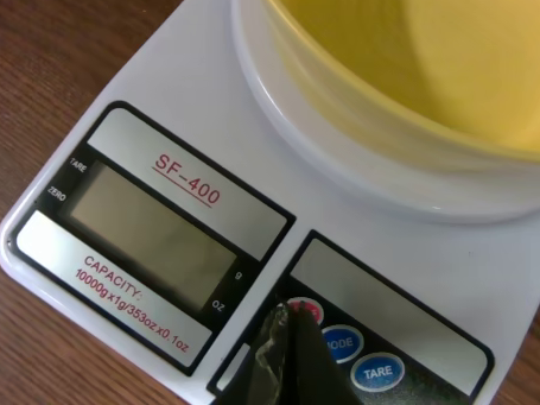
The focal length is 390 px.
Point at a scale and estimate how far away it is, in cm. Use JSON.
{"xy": [177, 226], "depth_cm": 11.6}
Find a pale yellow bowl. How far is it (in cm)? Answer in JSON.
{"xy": [476, 73], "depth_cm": 11.5}
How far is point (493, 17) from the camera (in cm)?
11.9
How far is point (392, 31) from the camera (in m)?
0.12
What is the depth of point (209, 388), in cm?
11.1
